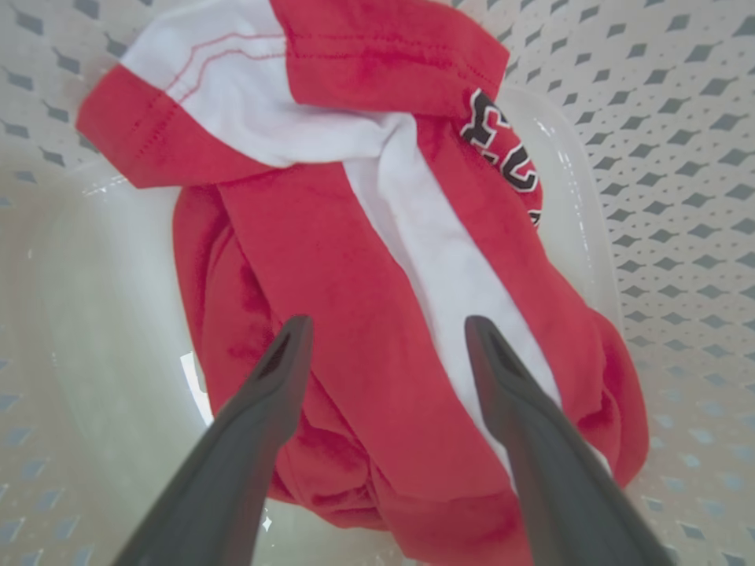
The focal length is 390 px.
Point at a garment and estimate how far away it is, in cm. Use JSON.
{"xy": [294, 107], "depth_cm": 10.9}
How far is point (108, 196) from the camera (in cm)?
13.1
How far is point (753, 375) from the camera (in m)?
0.13
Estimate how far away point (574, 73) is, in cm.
14.7
